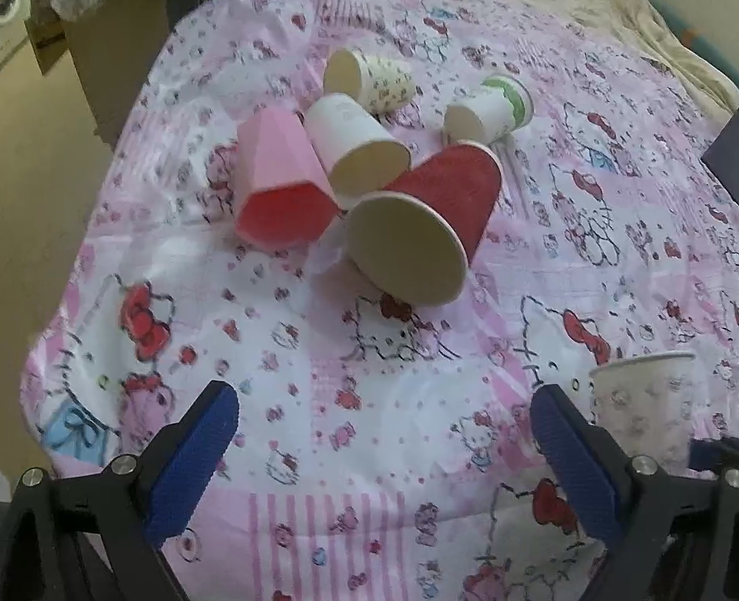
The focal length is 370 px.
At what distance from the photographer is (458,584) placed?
173mm

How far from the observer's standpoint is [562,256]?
32.0cm

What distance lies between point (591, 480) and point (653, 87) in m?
0.996

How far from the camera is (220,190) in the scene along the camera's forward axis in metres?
0.264

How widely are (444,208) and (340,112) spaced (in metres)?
0.128

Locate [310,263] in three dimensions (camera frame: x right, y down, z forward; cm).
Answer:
(-4.2, -2.6, 26.2)

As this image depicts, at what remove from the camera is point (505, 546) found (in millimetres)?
191

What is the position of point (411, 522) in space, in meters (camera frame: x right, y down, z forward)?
(0.022, 0.126, 0.184)

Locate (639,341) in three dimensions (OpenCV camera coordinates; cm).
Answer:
(25.9, 4.3, 28.9)

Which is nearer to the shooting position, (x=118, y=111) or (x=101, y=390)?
(x=101, y=390)

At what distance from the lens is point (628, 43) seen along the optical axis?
28.50 inches

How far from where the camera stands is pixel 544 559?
19.0 cm

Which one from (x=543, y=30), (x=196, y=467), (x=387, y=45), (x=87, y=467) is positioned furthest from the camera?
(x=543, y=30)

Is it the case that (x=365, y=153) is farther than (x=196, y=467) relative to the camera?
Yes

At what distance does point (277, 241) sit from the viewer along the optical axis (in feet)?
0.810

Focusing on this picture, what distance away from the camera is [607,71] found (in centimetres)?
54.7

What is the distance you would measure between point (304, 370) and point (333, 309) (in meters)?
0.050

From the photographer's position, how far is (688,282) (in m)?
0.340

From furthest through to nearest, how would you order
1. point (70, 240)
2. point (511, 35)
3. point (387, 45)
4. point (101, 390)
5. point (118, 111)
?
point (70, 240), point (118, 111), point (511, 35), point (387, 45), point (101, 390)

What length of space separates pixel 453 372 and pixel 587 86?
58.1 centimetres

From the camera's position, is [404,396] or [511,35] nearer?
[404,396]

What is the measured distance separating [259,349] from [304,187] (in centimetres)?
10.1

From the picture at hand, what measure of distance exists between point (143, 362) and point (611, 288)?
1.315ft
